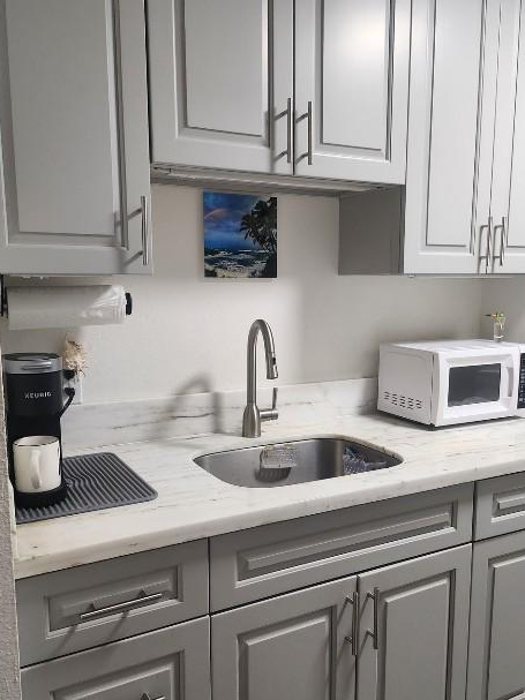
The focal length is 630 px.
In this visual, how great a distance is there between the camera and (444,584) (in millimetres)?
1697

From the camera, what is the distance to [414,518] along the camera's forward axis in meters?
1.62

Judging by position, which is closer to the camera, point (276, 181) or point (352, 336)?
point (276, 181)

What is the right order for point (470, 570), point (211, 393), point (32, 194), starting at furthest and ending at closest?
point (211, 393) > point (470, 570) > point (32, 194)

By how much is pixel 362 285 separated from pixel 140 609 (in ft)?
4.75

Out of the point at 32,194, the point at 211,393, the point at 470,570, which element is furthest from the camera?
the point at 211,393

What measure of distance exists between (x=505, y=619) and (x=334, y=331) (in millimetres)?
1090

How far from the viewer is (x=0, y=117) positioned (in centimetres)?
139

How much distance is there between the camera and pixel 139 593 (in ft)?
4.18

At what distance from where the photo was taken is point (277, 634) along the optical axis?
4.73 ft

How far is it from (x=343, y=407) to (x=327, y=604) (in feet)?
2.98

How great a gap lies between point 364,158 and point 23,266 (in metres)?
0.99

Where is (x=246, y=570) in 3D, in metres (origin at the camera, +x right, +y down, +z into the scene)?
(-0.04, 0.49, 1.39)

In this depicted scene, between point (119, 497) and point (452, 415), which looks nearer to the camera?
point (119, 497)

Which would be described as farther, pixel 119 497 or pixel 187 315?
pixel 187 315

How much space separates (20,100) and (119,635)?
3.74ft

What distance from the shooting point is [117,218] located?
153 cm

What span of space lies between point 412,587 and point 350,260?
3.60 ft

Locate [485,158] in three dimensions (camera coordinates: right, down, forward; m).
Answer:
(0.73, -0.63, 2.07)

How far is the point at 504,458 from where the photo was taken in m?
1.77

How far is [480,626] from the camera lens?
1.78 m

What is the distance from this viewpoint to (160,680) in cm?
131

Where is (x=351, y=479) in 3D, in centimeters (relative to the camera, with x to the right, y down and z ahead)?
(22, 32, 157)
